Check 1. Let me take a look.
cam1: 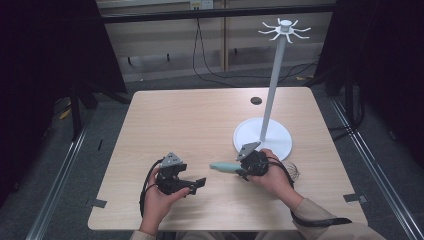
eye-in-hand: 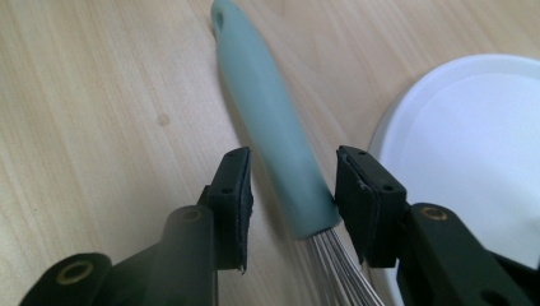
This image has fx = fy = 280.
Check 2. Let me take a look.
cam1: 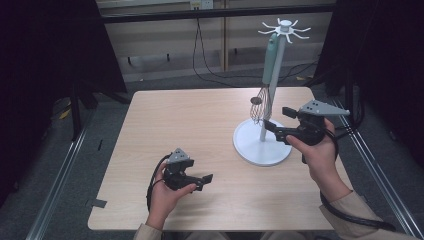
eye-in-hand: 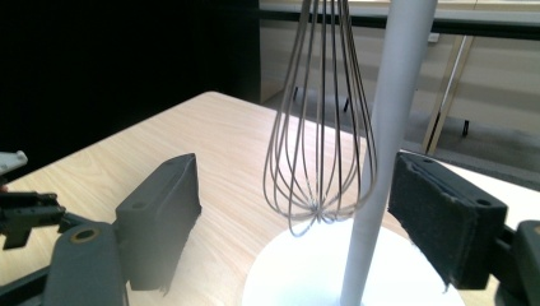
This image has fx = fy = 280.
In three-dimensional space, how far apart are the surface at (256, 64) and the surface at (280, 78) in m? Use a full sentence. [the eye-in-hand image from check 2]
The distance from the surface at (256, 64) to the surface at (280, 78) is 0.347 m.
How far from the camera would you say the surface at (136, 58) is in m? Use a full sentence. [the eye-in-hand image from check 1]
The surface at (136, 58) is at a depth of 0.140 m.
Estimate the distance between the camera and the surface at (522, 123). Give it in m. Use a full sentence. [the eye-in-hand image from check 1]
The surface at (522, 123) sits 0.157 m from the camera.
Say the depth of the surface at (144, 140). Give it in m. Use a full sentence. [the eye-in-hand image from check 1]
The distance from the camera to the surface at (144, 140) comes out to 0.128 m.
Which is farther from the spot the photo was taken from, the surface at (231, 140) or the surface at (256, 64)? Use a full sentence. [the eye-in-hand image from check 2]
Of the surface at (231, 140) and the surface at (256, 64), the more distant from the viewpoint is the surface at (256, 64).
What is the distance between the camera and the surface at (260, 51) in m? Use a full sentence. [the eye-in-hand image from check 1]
The distance from the camera to the surface at (260, 51) is 0.128 m.
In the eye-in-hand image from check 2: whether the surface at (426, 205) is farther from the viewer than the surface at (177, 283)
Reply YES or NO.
NO
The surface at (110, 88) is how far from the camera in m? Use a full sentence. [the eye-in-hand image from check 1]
The surface at (110, 88) sits 0.133 m from the camera.
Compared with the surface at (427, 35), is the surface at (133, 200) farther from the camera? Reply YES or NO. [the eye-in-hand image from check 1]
NO
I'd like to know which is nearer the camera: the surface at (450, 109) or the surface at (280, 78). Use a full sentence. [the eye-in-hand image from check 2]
In the depth comparison of the surface at (450, 109) and the surface at (280, 78), the closer one is the surface at (450, 109).
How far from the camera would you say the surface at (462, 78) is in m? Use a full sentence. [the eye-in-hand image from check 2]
The surface at (462, 78) is at a depth of 1.254 m.
